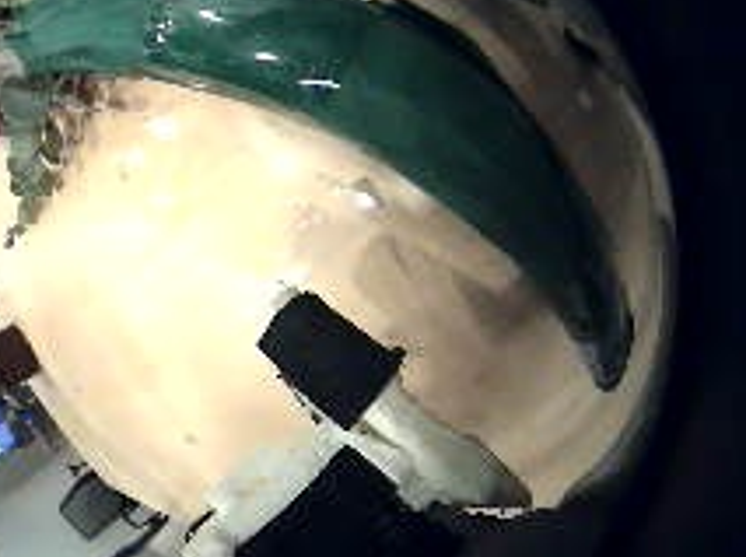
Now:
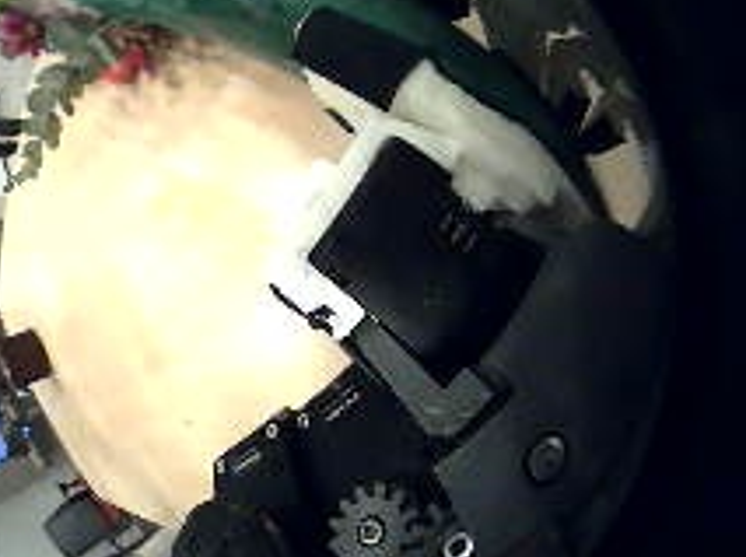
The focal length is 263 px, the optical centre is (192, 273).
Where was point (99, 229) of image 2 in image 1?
[64, 218]
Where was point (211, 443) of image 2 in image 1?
[217, 461]
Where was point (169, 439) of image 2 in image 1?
[174, 452]
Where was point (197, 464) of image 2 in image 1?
[203, 475]
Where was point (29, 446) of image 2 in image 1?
[34, 433]
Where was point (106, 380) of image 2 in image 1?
[98, 387]
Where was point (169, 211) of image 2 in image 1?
[149, 191]
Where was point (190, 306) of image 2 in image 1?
[188, 320]
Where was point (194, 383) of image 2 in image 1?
[199, 405]
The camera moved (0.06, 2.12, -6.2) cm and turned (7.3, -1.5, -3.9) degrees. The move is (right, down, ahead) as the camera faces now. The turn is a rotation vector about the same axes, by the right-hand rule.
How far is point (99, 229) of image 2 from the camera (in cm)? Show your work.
Match in image 1: (64, 218)
Lens distortion: too large to triangulate
Depth ≈ 27.5 cm
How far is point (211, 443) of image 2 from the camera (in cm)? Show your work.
Match in image 1: (217, 461)
Lens distortion: too large to triangulate
Depth ≈ 24.2 cm
